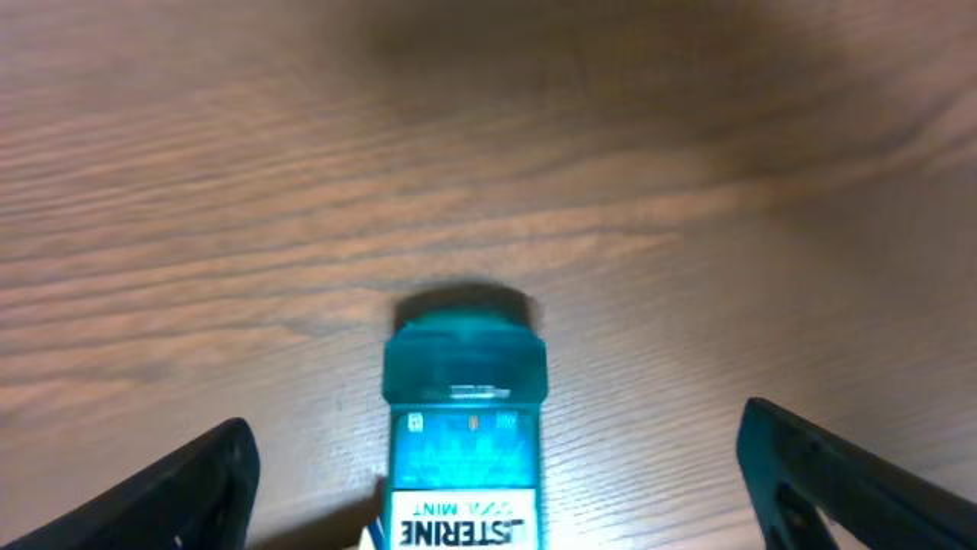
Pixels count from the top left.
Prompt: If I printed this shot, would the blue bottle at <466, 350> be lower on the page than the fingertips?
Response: No.

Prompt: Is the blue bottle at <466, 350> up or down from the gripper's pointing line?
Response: down

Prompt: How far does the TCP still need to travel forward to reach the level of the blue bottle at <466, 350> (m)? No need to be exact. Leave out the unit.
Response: 0.12

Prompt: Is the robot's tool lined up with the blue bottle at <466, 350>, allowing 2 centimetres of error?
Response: No.

